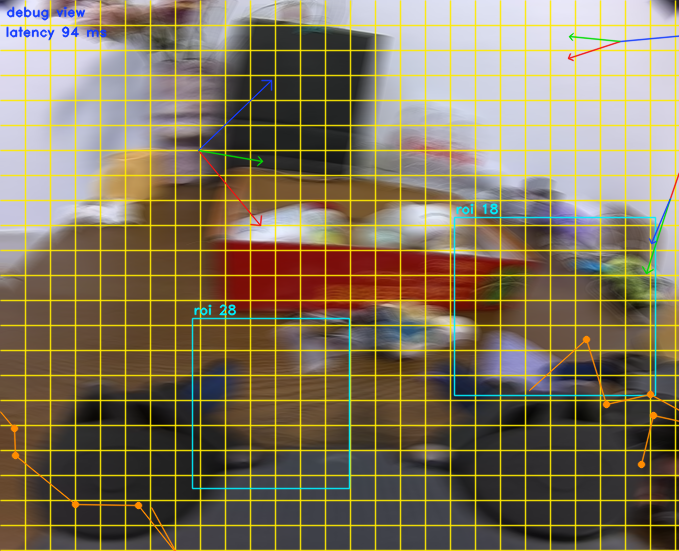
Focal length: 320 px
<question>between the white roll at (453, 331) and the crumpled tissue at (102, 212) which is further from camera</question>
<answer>crumpled tissue</answer>
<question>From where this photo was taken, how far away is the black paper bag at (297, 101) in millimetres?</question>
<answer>492</answer>
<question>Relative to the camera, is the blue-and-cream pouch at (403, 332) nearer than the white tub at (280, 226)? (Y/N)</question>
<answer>Y</answer>
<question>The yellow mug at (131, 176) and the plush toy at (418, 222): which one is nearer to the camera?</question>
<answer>plush toy</answer>
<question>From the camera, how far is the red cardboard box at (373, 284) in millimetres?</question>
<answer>278</answer>
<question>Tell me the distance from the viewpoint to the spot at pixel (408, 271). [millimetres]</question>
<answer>277</answer>
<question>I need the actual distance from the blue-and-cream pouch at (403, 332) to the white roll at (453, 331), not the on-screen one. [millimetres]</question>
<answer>68</answer>
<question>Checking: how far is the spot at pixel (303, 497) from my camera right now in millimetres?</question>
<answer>46</answer>
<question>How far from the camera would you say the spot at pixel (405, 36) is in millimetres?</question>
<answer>529</answer>
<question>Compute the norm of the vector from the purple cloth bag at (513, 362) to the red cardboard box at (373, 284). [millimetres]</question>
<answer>154</answer>
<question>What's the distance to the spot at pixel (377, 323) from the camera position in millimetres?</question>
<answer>250</answer>
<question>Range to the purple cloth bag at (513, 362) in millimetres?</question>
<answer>259</answer>
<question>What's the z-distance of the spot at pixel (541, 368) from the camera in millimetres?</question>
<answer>258</answer>
